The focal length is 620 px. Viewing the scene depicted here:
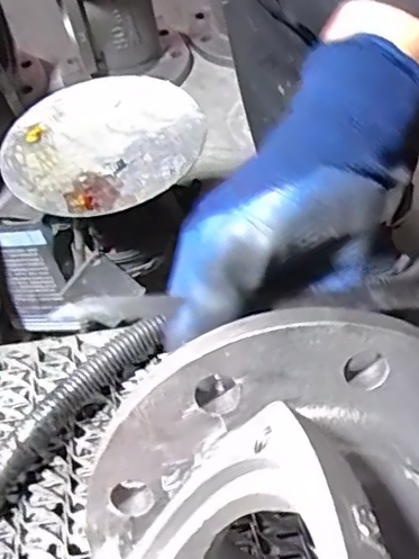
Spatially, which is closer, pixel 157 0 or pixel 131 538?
pixel 131 538

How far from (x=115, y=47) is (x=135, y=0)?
0.078 metres

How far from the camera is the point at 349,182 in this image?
267 mm

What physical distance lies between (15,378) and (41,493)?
85mm

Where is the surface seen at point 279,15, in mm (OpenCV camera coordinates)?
(44, -167, 389)

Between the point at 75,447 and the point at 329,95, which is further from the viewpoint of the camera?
the point at 75,447

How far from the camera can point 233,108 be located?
2.979ft

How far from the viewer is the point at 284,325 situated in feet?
0.802

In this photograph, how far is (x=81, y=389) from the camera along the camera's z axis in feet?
1.343

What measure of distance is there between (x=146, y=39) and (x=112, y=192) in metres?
0.487

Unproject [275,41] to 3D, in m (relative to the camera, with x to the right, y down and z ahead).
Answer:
(0.045, -0.160, 0.414)

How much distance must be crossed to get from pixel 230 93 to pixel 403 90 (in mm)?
686

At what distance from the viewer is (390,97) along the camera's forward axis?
0.269 m

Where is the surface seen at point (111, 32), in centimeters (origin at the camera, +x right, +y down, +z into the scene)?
(-13.9, -35.2, 88.8)

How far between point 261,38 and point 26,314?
38.0 centimetres

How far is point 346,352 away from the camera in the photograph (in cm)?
24.7

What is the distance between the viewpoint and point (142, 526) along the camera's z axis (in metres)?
0.278

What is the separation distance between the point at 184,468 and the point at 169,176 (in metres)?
0.275

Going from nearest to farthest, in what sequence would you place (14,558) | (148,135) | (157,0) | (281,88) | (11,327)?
(14,558)
(281,88)
(148,135)
(11,327)
(157,0)

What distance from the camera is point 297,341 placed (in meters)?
0.246

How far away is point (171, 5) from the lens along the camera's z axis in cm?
109.2

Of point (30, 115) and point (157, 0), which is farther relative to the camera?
point (157, 0)

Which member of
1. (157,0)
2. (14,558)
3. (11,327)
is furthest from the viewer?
(157,0)
